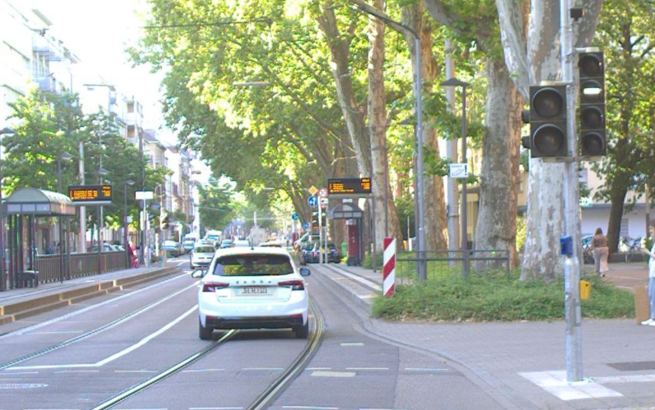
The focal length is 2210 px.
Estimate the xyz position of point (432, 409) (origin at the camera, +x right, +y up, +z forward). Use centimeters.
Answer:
(96, -186, 2022)

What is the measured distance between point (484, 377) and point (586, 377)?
175cm

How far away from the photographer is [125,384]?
2345 centimetres

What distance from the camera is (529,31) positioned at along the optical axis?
39.3 metres

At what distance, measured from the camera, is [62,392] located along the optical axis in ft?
73.5

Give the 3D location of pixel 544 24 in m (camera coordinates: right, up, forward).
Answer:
(3.84, 3.16, 39.33)

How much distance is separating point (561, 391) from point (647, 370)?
8.16 feet

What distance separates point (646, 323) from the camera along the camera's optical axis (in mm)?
34662

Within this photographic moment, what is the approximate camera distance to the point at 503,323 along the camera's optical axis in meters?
35.7

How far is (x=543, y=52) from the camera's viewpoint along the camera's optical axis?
129ft

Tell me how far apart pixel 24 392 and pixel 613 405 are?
6.06 meters

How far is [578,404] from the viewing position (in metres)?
20.7

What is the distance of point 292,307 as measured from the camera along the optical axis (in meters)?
33.4

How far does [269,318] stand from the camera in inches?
1315

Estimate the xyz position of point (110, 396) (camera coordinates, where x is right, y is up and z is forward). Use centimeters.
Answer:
(-210, -185, 2144)
